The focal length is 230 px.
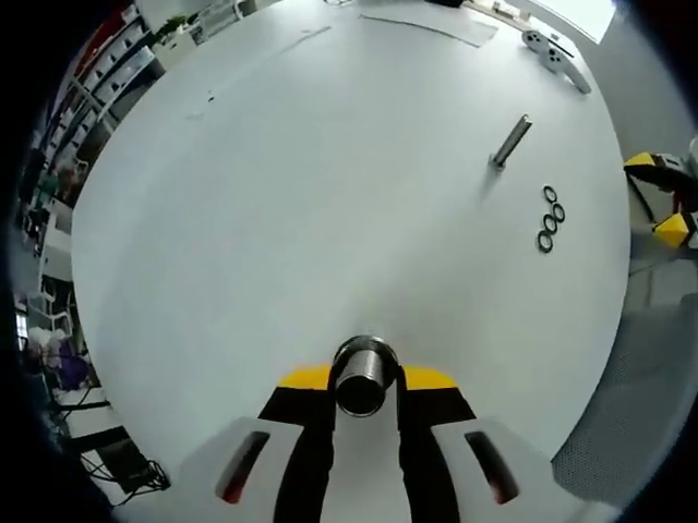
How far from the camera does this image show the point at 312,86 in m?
0.199

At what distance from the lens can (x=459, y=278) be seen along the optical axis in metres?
0.149

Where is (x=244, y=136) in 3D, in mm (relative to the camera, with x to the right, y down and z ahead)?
(-123, -133, 189)

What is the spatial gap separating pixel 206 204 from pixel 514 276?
0.882 feet

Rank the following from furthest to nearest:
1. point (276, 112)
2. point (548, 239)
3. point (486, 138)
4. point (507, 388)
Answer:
point (276, 112) → point (486, 138) → point (548, 239) → point (507, 388)

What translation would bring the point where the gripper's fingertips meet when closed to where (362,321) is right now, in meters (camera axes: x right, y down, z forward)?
(0.002, -0.014, 0.022)

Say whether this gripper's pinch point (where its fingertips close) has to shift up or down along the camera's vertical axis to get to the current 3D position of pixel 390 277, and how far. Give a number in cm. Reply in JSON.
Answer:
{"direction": "up", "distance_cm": 4.2}

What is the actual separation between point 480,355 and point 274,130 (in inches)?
10.35

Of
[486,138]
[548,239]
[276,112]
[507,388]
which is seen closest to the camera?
[507,388]

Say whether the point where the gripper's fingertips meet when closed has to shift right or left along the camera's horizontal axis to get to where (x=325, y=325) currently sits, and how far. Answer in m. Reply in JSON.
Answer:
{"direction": "left", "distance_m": 0.022}

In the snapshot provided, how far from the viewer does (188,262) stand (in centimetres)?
16.4

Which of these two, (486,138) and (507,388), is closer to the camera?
(507,388)

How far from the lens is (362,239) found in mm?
158

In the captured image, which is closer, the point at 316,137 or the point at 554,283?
the point at 554,283

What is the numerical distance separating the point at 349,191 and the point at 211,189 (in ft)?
0.451

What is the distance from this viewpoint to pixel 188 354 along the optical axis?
147 mm

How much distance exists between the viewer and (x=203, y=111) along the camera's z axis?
0.693ft

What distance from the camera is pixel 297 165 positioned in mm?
175

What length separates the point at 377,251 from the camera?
0.156m

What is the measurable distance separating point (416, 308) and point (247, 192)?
16.4 cm

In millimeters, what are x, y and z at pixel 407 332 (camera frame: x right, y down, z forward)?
(29, 44, 144)

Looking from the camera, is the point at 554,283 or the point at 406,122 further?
the point at 406,122

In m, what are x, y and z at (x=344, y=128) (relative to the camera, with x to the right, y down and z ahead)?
(-0.017, -0.123, 0.181)

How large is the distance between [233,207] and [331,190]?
3.41 inches

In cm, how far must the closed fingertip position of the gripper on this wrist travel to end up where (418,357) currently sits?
4.3

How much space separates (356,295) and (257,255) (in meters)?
0.080

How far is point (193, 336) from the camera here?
0.150 meters
